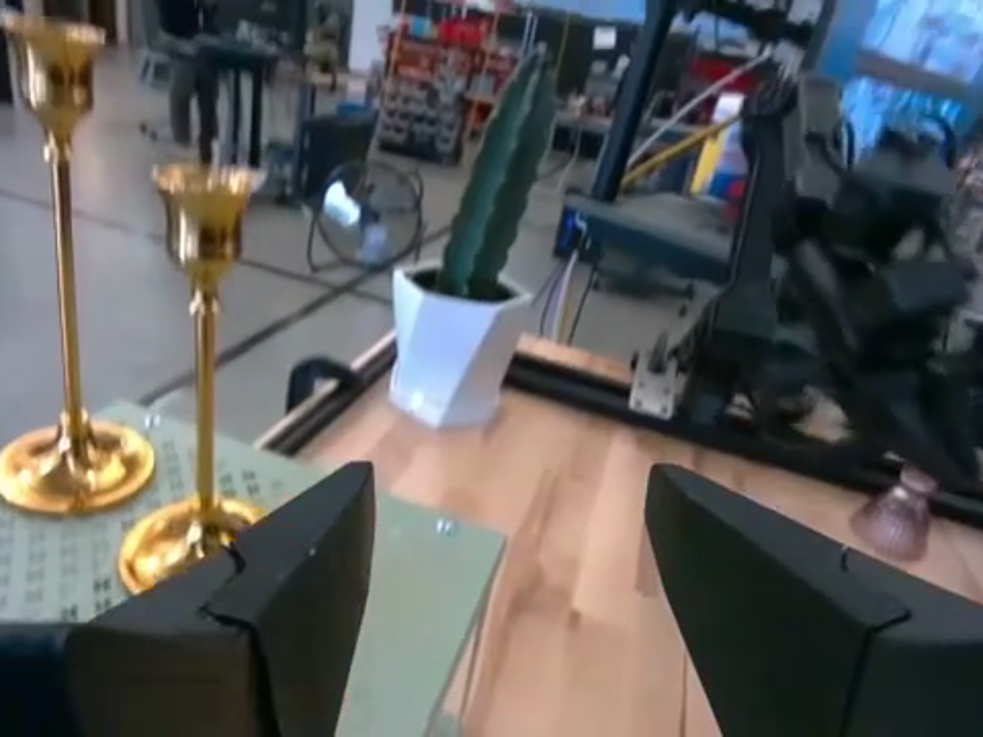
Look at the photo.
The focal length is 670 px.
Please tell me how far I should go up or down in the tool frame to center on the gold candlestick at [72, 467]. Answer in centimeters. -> 8.5 centimeters down
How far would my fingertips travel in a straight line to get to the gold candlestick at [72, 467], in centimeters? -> 26.2 centimeters
